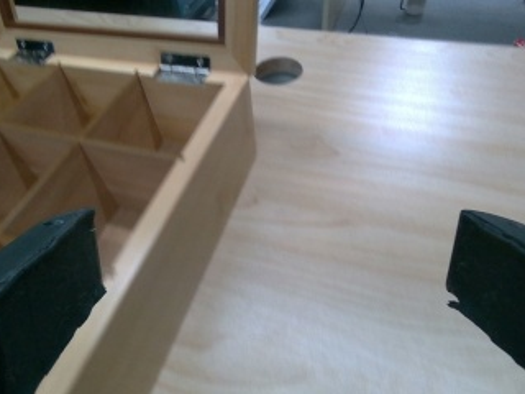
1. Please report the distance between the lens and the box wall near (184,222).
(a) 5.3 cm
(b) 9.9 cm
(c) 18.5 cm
c
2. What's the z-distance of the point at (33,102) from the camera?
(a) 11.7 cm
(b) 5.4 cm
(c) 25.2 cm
c
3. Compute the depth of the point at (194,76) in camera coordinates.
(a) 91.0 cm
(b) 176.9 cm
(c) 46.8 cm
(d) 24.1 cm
d
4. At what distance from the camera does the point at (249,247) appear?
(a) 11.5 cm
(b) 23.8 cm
b
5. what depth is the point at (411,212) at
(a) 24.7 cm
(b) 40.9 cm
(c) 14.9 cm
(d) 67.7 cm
a
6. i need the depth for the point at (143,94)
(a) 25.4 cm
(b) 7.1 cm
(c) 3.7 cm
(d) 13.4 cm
a
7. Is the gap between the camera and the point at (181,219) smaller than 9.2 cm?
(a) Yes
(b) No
b
